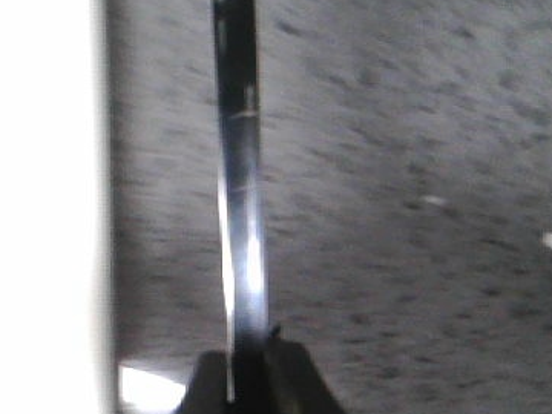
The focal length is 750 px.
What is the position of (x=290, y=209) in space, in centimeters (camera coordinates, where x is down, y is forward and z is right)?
(0.1, 17.7, 0.3)

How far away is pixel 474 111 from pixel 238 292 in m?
0.081

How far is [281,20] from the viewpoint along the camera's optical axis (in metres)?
0.174

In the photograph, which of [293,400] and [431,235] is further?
[431,235]

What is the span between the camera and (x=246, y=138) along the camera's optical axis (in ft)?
0.413

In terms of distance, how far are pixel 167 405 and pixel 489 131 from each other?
99 mm

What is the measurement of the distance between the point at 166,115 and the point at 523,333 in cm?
9.7

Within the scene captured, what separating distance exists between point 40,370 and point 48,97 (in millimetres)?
64

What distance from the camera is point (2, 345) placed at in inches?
6.88

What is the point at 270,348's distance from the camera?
4.51 inches

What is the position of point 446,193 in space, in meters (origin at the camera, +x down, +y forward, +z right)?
(-0.003, 0.177, 0.040)

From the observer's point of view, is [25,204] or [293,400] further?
[25,204]

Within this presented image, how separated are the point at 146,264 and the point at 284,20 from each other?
0.214 feet

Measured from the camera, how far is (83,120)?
0.168 meters

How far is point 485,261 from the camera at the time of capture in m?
0.178

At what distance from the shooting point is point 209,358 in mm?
109

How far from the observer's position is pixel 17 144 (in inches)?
6.77

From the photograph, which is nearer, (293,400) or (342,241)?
(293,400)

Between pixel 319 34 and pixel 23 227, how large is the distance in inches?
3.22

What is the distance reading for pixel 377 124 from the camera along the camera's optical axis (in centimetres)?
17.6

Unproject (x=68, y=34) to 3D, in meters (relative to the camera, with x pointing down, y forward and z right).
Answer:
(-0.039, 0.168, -0.047)
